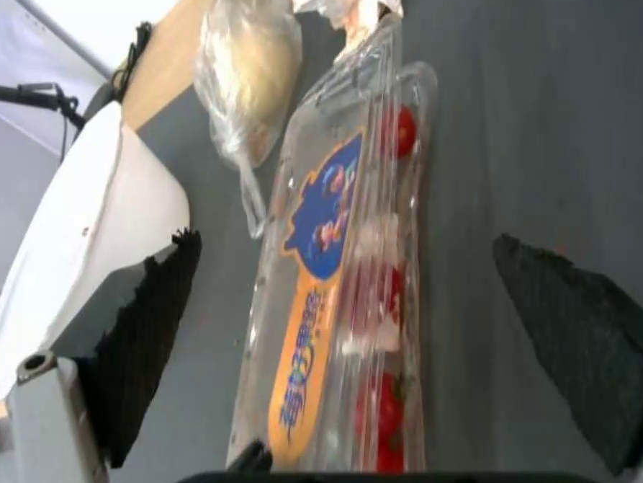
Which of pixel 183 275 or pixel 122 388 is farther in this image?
pixel 183 275

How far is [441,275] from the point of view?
0.187m

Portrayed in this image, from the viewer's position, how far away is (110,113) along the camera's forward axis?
1.120ft

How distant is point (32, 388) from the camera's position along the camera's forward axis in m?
0.063

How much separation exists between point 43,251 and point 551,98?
0.502 m

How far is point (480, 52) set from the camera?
0.709ft

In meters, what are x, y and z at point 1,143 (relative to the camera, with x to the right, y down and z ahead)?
(-0.934, -0.214, 1.006)

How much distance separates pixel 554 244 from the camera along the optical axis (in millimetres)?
161

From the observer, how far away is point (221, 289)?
0.288 metres

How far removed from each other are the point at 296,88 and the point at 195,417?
0.724ft

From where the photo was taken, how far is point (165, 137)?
0.490 m

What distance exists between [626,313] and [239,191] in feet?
0.935

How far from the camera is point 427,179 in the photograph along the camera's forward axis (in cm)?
21.0

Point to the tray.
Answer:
(331,272)

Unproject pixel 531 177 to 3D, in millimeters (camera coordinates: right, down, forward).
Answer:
(105, -24, 176)

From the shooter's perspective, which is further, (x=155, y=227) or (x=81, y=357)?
(x=155, y=227)

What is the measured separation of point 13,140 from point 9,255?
0.898ft

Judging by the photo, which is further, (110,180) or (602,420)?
(110,180)
